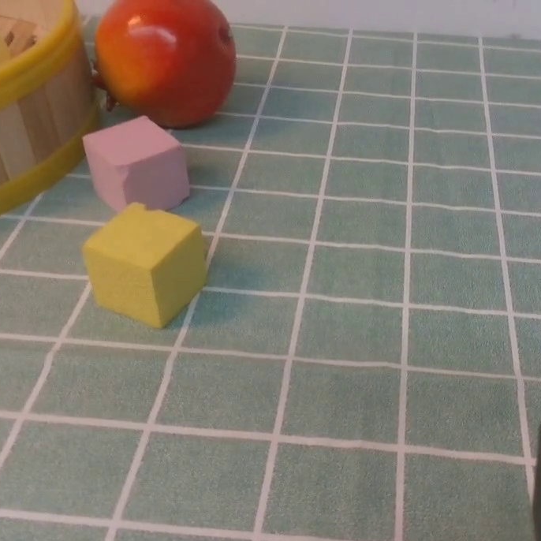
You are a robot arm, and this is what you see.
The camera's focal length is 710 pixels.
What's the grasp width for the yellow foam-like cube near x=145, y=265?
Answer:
approx. 0.053 m
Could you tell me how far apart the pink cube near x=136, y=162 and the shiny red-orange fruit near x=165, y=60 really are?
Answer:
approx. 0.073 m
